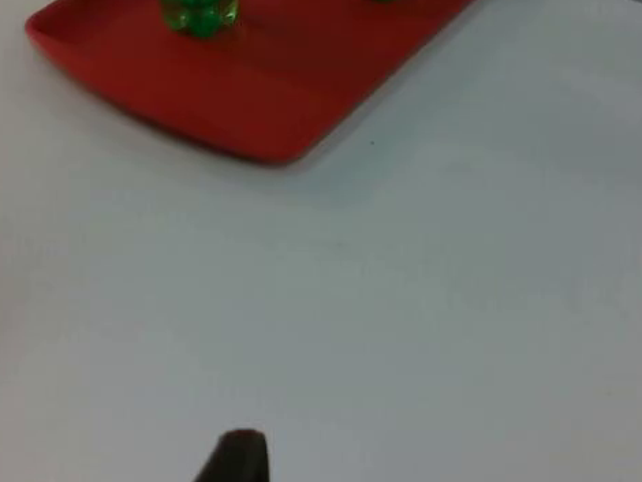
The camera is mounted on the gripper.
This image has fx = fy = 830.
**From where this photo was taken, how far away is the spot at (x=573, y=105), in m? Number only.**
0.619

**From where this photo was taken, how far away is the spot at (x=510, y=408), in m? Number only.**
0.444

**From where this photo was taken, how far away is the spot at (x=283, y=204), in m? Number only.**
0.543

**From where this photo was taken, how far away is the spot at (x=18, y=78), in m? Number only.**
0.623

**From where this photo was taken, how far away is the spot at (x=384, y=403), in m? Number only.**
0.444

